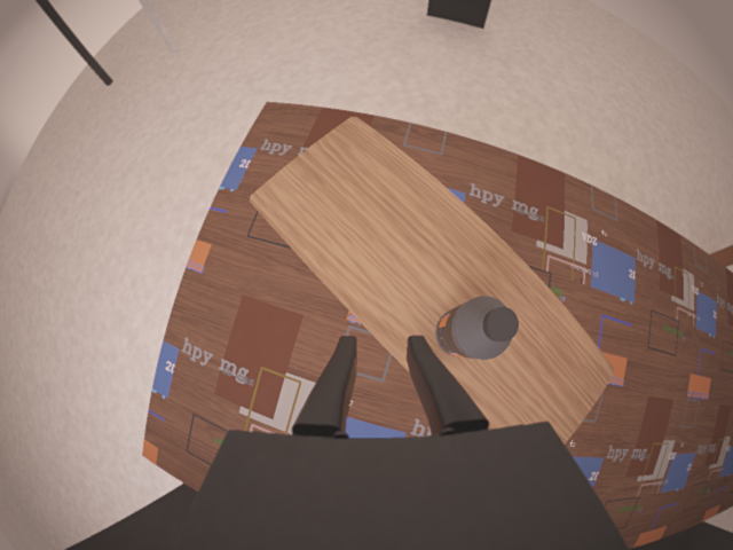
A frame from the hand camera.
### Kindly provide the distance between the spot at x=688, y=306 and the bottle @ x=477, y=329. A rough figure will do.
57 cm

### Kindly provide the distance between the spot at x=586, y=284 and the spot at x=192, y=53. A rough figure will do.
285 cm

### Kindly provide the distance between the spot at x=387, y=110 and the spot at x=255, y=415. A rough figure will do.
152 cm

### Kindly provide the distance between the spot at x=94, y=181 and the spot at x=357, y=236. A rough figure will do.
226 cm

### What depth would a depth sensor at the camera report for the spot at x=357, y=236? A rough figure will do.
42 cm

